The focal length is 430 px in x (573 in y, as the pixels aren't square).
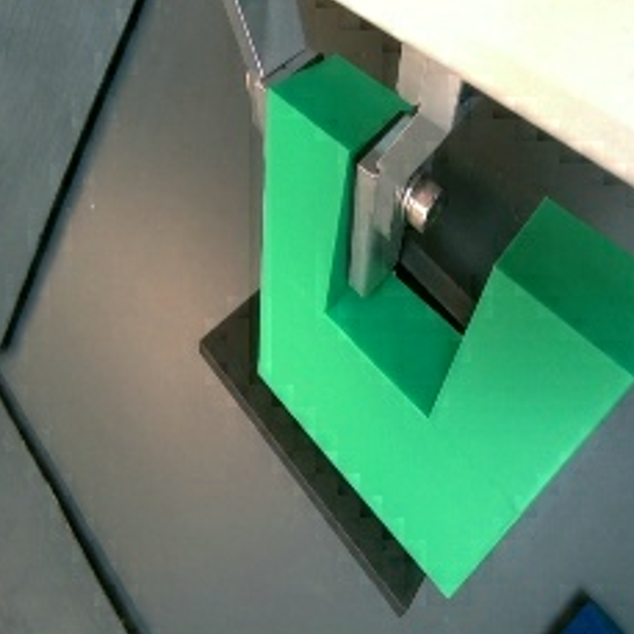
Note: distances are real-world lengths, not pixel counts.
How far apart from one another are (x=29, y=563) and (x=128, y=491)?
7.0 centimetres

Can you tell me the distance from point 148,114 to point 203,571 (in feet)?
0.662

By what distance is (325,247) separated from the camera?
12.5 cm

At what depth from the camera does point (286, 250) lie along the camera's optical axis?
13.9 cm

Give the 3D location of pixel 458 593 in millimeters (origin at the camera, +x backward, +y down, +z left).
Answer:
(-190, 92, -62)

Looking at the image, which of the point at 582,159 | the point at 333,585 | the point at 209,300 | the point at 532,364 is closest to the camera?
the point at 532,364

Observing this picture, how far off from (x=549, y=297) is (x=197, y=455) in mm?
201

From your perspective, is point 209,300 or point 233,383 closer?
point 233,383

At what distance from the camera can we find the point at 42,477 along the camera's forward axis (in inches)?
11.04

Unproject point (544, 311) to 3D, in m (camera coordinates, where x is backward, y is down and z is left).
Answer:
(-0.087, -0.001, -0.046)

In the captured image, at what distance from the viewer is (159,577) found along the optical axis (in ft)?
0.826

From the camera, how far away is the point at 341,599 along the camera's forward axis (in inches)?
8.26

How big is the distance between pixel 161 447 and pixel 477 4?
23.8 centimetres

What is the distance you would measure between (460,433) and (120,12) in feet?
0.842

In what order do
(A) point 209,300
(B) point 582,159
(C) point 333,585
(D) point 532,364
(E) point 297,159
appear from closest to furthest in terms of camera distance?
(D) point 532,364, (E) point 297,159, (B) point 582,159, (C) point 333,585, (A) point 209,300

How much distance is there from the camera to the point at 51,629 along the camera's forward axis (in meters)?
0.246

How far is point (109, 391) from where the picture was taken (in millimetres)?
266

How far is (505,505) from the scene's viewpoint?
4.53 inches

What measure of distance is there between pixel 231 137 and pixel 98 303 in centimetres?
11.9

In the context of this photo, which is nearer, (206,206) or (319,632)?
(319,632)

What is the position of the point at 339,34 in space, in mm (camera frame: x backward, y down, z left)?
(-210, -103, -11)

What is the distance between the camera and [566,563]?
0.573ft
